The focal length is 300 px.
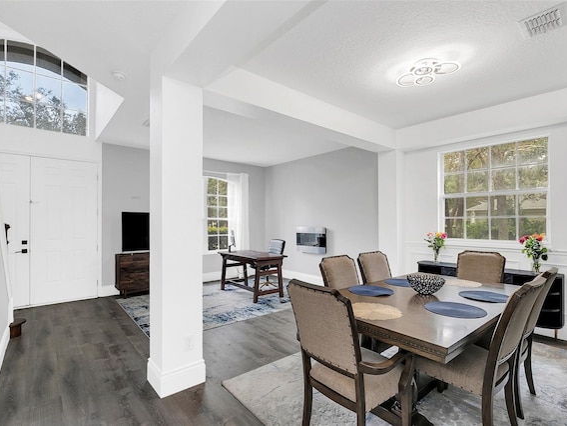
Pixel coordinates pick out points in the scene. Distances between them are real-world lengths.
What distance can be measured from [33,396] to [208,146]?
423 cm

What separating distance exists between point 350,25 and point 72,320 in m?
4.73

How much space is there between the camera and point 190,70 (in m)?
2.27

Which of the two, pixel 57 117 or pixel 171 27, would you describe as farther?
pixel 57 117

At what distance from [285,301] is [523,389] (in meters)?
3.20

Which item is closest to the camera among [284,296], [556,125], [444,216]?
[556,125]

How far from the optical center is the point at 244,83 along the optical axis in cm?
283

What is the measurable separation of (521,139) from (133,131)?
5384 millimetres

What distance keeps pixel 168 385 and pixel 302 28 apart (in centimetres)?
286

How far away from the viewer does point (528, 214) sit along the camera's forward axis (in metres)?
3.63

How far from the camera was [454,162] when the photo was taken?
4340 mm

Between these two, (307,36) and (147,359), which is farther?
(147,359)

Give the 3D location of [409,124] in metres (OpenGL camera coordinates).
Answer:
(1.87, 1.30, -4.35)

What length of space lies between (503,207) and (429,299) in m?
2.54

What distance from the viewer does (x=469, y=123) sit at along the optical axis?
3830mm

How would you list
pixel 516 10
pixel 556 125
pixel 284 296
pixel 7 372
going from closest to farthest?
pixel 516 10
pixel 7 372
pixel 556 125
pixel 284 296

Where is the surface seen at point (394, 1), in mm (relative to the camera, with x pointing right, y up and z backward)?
(718, 1356, -1902)

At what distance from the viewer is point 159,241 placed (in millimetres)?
2381

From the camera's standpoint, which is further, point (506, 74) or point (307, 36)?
point (506, 74)

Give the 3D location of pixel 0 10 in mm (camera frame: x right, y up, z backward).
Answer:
(-1952, 1397, -2133)

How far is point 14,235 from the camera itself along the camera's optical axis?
459cm

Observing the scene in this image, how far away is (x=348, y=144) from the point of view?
4289mm

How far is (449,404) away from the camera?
7.02 ft
